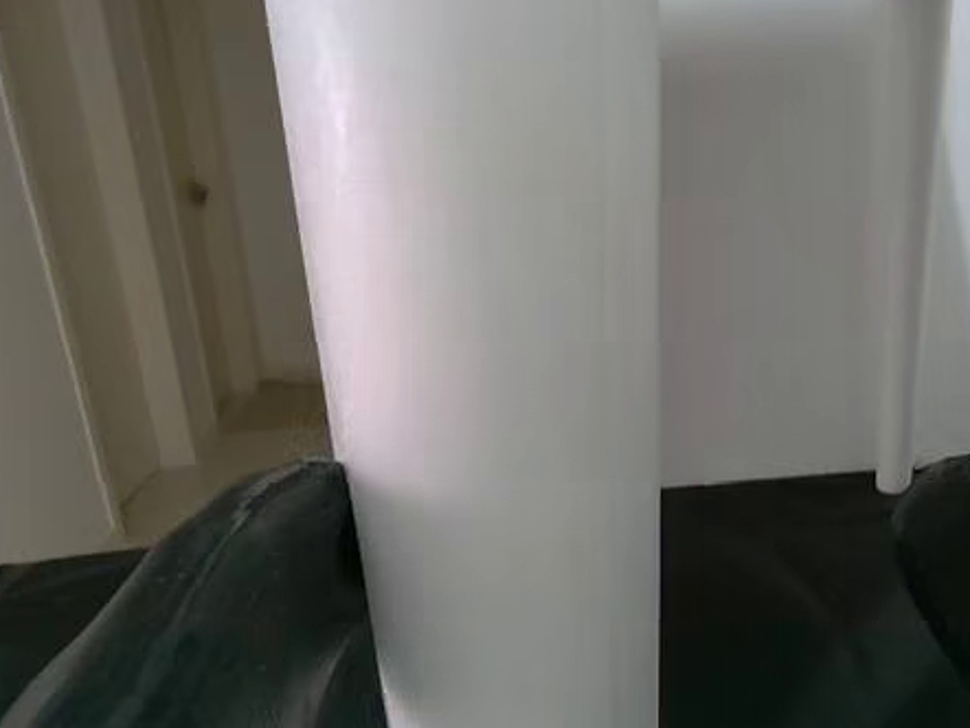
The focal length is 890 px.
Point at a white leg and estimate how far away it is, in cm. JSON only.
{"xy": [468, 62], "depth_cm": 7.5}
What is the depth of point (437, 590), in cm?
9.2
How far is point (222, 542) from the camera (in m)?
0.070
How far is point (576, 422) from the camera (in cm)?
8.9
